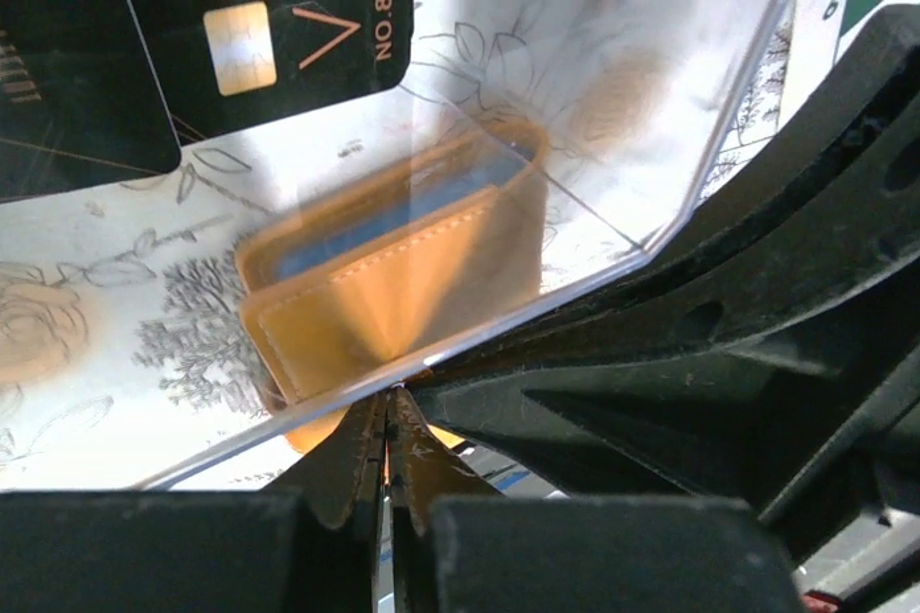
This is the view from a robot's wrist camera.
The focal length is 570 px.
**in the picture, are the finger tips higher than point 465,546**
Yes.

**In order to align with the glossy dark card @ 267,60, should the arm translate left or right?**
Left.

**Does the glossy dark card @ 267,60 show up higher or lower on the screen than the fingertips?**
Higher.

